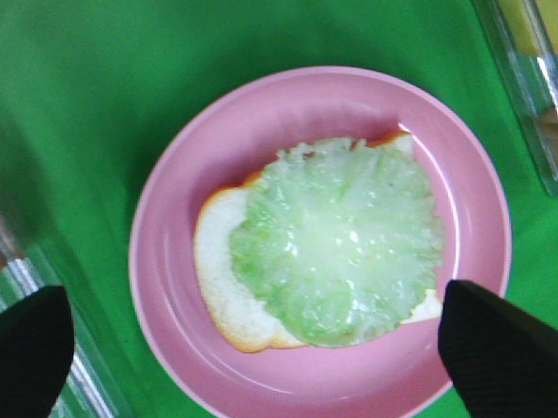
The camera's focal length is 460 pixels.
The side of the gripper that the plate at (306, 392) is on is the right.
For the fingertips to be even with the plate, the arm must advance 11.9cm.
